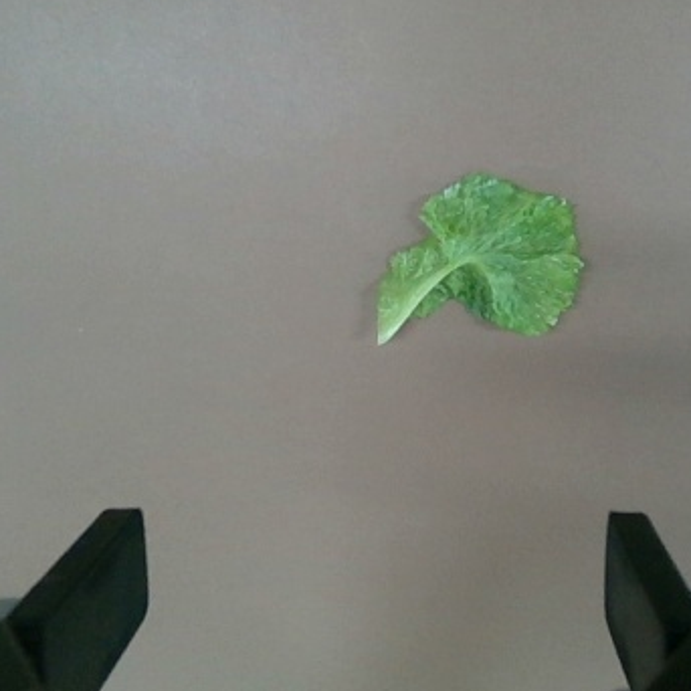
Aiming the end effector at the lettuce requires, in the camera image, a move up.
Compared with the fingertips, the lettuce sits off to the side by 6.3 centimeters right.
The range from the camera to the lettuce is 58.8 centimeters.
